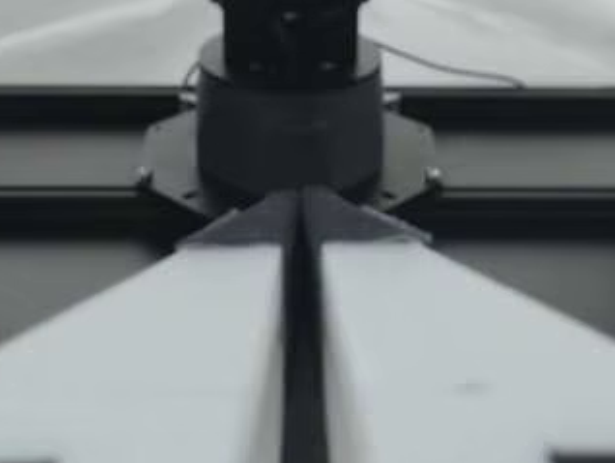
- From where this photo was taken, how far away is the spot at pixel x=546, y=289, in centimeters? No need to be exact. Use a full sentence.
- The range from the camera to the spot at pixel x=546, y=289 is 73 cm.
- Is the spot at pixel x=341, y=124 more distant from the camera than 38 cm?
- Yes
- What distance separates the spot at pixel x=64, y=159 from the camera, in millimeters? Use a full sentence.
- Relative to the camera, the spot at pixel x=64, y=159 sits at a depth of 875 mm.
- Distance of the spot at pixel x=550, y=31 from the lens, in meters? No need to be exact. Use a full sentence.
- The camera is separated from the spot at pixel x=550, y=31 by 0.99 m.
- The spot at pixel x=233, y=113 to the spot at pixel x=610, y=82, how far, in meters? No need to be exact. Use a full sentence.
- The spot at pixel x=233, y=113 and the spot at pixel x=610, y=82 are 0.36 m apart.
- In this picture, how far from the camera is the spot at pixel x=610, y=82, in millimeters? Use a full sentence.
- The camera sees the spot at pixel x=610, y=82 at a depth of 984 mm.
